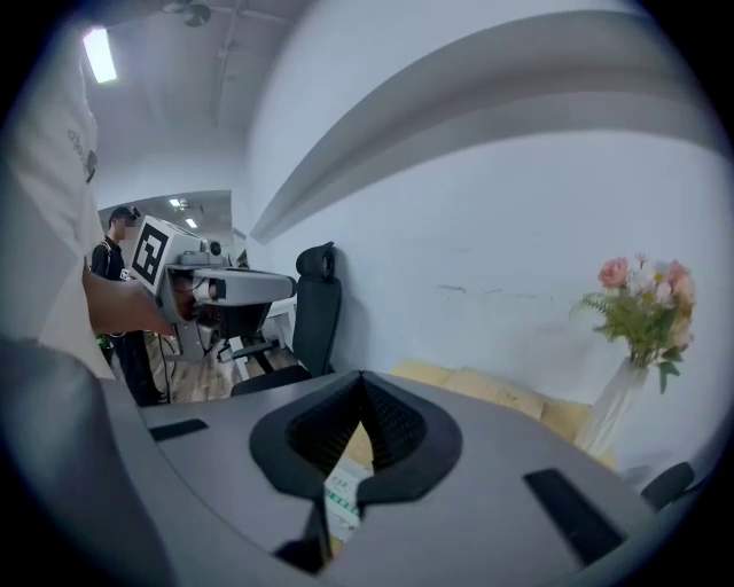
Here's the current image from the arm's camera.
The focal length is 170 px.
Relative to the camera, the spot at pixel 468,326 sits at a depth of 41.8 cm.
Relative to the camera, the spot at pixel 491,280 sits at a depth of 35.6 cm.
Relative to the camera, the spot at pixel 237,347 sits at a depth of 111.9 cm.
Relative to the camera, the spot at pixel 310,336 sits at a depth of 78.6 cm.
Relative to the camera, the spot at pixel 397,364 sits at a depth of 64.4 cm.
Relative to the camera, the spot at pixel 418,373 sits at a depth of 48.8 cm.
